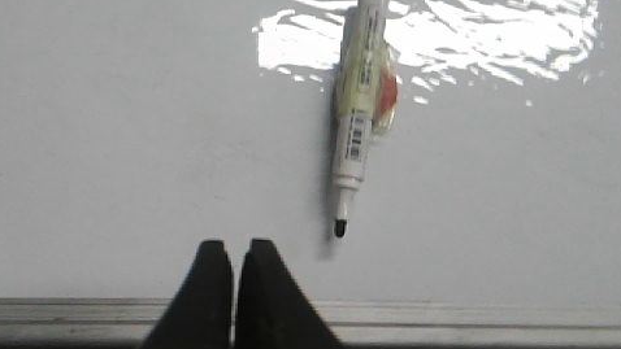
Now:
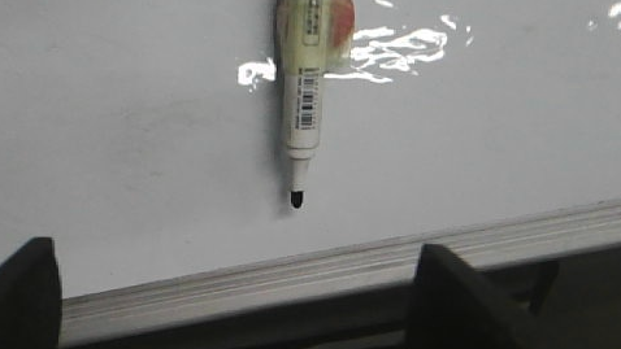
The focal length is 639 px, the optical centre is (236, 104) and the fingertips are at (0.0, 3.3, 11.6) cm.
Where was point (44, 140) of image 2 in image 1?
[136, 154]
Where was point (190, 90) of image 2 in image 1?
[258, 133]
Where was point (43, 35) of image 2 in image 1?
[152, 74]
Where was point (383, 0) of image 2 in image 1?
[420, 98]
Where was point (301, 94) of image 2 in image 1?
[352, 130]
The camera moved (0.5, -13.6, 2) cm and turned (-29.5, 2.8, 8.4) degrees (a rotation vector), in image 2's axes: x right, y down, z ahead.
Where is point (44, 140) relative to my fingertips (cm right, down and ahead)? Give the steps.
Match in image 1: (136, 154)
Lens distortion: small
Without the rotation = (136, 154) rotated by (29.5, -2.8, -8.4) degrees = (75, -175)
Shift in y = -175 - 140 = -315 px
Pixels from centre = -175 - 104 = -279 px
Depth = (focal length · move down - pixels from centre · move ahead) / shift = (639 · (-13.6) - (-279) · 2) / (-315) = (-8690.4 - (-558)) / (-315) = -8132.4 / (-315) = 25.8 cm
Right of the camera = (x - centre x) · depth / focal length = (44 - 236) · 25.8 / 639 = -7.8 cm
Down from the camera = (y - centre y) · depth / focal length = (140 - 104) · 25.8 / 639 = 1.5 cm
From the fingertips = (right, down, depth) - fingertips = (-7.8, 1.5, 25.8) - (0.0, 3.3, 11.6) = (-7.8, -1.8, 14.2) cm
If I closed now, would that point be between the fingertips? no
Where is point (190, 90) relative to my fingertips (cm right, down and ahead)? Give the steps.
Match in image 1: (258, 133)
Lens distortion: small
Without the rotation = (258, 133) rotated by (29.5, -2.8, -8.4) degrees = (205, -221)
Shift in y = -221 - 90 = -311 px
Pixels from centre = -221 - 104 = -325 px
Depth = (focal length · move down - pixels from centre · move ahead) / shift = (639 · (-13.6) - (-325) · 2) / (-311) = (-8690.4 - (-650)) / (-311) = -8040.4 / (-311) = 25.9 cm
Right of the camera = (x - centre x) · depth / focal length = (190 - 236) · 25.9 / 639 = -1.9 cm
Down from the camera = (y - centre y) · depth / focal length = (90 - 104) · 25.9 / 639 = -0.6 cm
From the fingertips = (right, down, depth) - fingertips = (-1.9, -0.6, 25.9) - (0.0, 3.3, 11.6) = (-1.9, -3.9, 14.3) cm
If I closed now, would that point be between the fingertips? no
